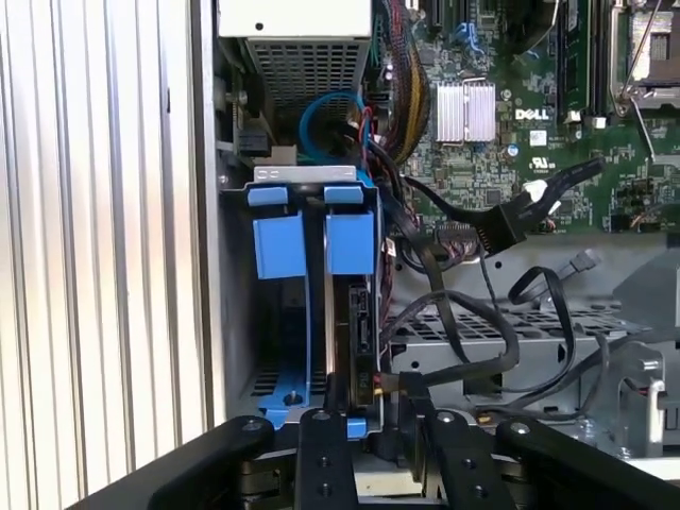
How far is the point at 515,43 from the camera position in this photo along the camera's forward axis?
0.284m

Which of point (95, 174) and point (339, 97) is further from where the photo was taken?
point (95, 174)

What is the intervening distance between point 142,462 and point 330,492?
0.334 m

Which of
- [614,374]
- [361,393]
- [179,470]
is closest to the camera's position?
[179,470]

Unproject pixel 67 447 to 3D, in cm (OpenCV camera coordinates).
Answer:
(-22.4, 15.4, 34.0)

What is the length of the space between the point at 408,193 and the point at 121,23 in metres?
0.259

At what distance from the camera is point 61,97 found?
1.059 feet

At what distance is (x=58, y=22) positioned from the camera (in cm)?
32.0

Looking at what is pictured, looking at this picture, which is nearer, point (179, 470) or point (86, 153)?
point (179, 470)

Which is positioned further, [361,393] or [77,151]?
[77,151]

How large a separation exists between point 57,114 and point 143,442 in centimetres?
27.1

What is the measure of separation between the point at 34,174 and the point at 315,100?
241 mm

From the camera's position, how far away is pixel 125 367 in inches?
13.35

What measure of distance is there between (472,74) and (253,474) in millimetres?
310

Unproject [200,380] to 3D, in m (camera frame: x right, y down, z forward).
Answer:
(-0.115, 0.099, 0.343)

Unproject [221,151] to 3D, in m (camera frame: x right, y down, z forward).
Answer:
(-0.053, -0.048, 0.186)

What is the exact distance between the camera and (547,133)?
0.321m

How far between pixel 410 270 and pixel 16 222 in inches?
12.31

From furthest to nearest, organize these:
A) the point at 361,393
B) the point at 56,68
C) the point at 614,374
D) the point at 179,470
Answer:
the point at 56,68 > the point at 614,374 > the point at 361,393 > the point at 179,470

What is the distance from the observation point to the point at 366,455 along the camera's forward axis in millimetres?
190

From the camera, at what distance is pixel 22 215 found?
1.070 feet

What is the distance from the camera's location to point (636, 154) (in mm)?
326

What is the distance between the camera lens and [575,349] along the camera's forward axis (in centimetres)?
24.3
